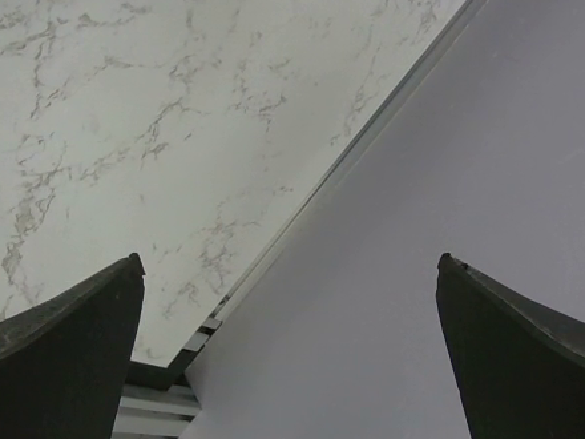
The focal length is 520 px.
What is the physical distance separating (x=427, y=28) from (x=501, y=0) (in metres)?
0.125

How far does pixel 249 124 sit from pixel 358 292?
0.627 ft

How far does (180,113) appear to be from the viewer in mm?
347

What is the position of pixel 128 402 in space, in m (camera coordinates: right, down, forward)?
(-0.148, 0.165, 0.477)

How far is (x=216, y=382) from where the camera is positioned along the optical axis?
54.0cm

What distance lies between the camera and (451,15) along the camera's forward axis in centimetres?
43.1

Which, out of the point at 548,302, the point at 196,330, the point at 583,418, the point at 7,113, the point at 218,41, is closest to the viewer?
the point at 583,418

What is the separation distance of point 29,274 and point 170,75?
0.543 feet

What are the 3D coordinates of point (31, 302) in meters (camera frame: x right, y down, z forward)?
(-0.183, 0.058, 0.366)

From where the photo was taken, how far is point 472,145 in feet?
1.517

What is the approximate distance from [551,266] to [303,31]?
25.3 centimetres

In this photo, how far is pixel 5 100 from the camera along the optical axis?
28.5 cm

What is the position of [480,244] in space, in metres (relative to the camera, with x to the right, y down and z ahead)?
(0.155, 0.020, 0.428)

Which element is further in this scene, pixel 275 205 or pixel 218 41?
pixel 275 205

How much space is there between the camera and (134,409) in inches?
19.20

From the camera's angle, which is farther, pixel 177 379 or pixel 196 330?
pixel 177 379

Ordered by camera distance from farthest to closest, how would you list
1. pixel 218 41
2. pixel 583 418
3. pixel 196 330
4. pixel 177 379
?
pixel 177 379 > pixel 196 330 > pixel 218 41 > pixel 583 418

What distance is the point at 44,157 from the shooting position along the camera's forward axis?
314mm

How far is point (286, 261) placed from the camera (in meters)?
0.520

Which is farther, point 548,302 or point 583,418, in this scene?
point 548,302

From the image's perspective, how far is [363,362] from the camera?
1.487 ft

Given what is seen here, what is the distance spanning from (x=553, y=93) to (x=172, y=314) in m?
0.375

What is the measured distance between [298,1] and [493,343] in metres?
0.299
